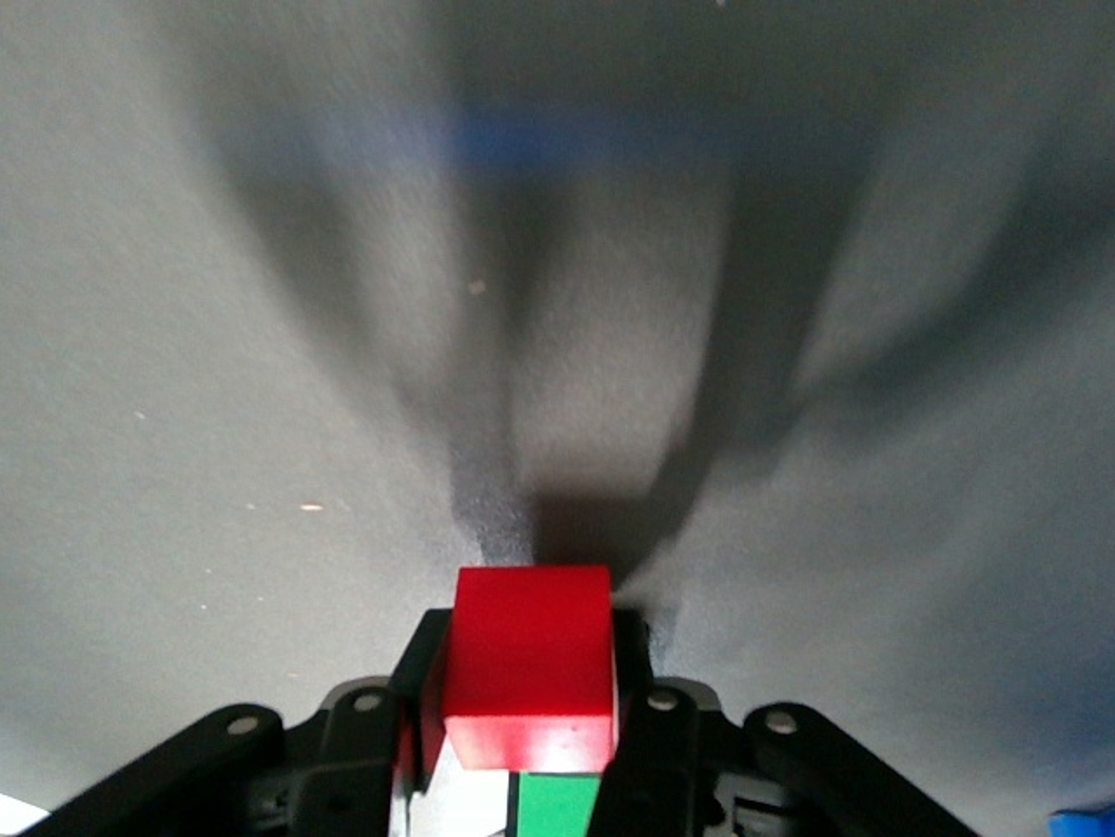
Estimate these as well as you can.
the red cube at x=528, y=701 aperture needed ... 3.3 centimeters
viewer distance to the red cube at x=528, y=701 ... 13.0 centimeters
